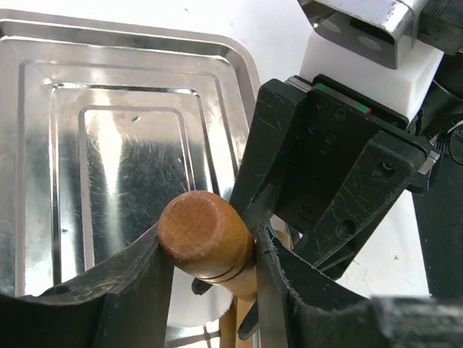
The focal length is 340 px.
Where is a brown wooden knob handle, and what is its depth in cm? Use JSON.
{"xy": [204, 234], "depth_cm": 11.1}
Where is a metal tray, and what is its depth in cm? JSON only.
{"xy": [101, 108], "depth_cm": 28.4}
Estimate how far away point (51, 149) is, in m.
0.26
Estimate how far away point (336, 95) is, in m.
0.16
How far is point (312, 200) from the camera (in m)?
0.20
